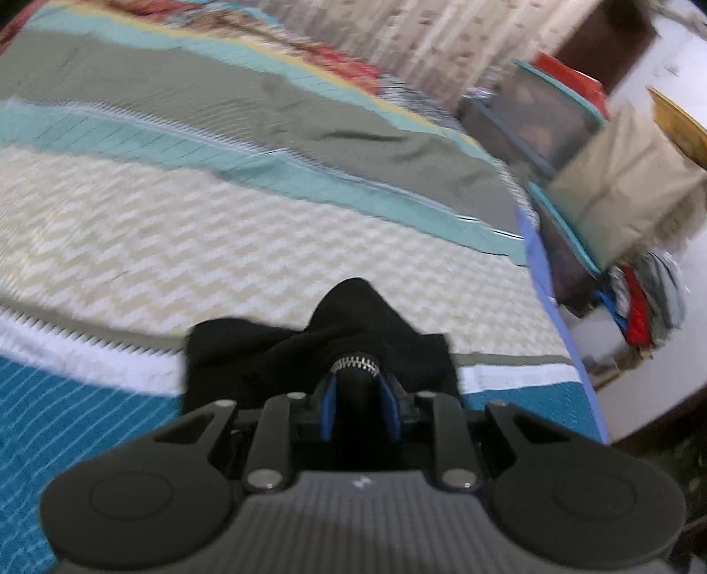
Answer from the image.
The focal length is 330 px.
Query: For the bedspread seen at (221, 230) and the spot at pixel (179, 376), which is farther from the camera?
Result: The bedspread seen at (221, 230)
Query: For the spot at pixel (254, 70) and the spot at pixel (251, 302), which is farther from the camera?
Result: The spot at pixel (254, 70)
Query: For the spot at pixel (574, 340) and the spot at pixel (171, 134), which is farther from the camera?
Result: The spot at pixel (574, 340)
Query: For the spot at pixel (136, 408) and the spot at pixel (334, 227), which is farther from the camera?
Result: The spot at pixel (334, 227)
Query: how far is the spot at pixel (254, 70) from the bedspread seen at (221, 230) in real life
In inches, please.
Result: 16.6 in
